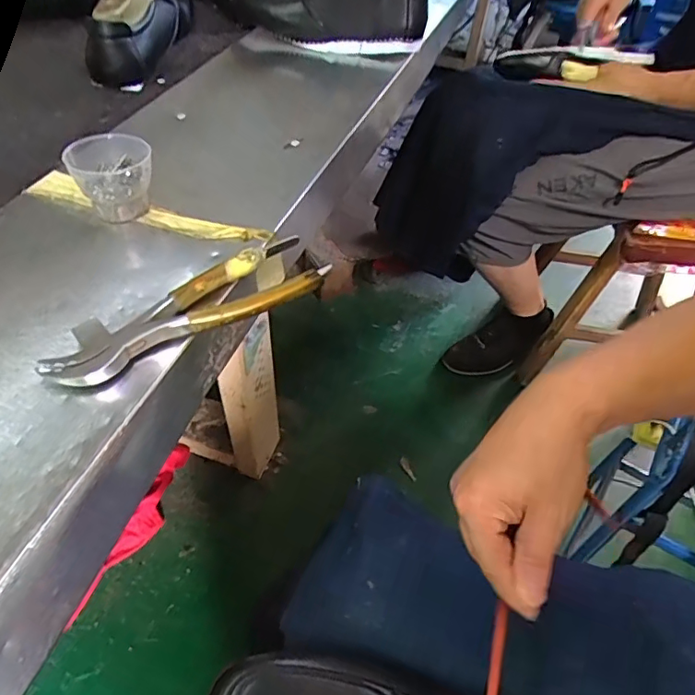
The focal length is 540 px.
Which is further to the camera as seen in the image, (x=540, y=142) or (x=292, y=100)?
(x=540, y=142)

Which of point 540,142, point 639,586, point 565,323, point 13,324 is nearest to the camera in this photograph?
point 13,324

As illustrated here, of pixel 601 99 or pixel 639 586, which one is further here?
pixel 601 99

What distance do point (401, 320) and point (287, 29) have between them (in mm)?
757

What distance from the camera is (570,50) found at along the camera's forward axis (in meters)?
0.85

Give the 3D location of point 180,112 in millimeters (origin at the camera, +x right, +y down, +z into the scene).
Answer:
(-180, -252, 580)

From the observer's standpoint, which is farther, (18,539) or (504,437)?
(504,437)

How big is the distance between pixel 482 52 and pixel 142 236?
101.27 inches

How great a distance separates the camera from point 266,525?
1.00m

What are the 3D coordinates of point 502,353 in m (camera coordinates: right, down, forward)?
(0.354, 0.014, 1.232)

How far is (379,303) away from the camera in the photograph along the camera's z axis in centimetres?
139.8

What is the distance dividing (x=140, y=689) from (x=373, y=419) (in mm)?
617

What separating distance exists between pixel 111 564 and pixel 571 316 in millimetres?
973

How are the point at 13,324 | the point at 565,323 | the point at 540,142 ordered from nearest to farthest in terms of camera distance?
the point at 13,324 < the point at 540,142 < the point at 565,323

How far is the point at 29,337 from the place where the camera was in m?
0.36

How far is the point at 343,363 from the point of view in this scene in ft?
4.12

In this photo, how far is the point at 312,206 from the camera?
1.35m

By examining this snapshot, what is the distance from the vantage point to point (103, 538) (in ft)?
1.00

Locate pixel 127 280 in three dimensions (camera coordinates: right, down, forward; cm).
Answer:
(-16.3, -5.0, 40.1)

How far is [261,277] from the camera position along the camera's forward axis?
1.479ft

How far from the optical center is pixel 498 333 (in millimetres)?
1253

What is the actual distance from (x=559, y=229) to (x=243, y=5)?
1.975 ft
